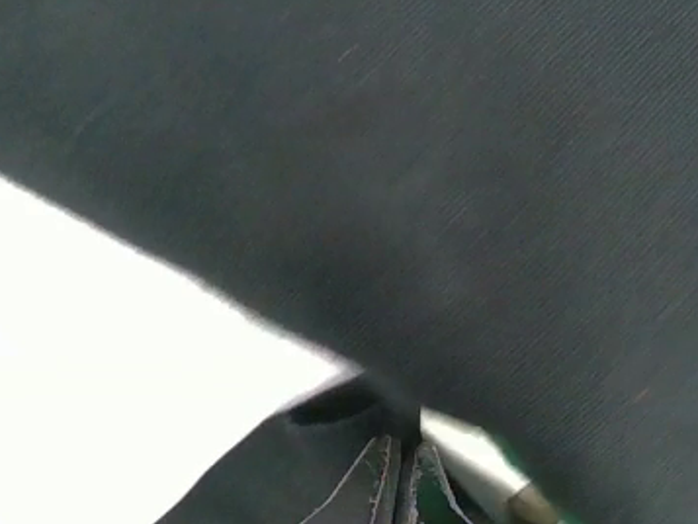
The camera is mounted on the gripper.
How far back from the lens is pixel (554, 108)?
Answer:
3.9 inches.
Based on this photo, what's the distance between pixel (315, 235) and pixel (573, 53)?
Answer:
1.6 inches.
How far off is pixel (554, 108) from pixel (102, 118)?
Answer:
2.4 inches.
Find the distance between pixel (610, 202) and the camera.
Answer:
3.9 inches.
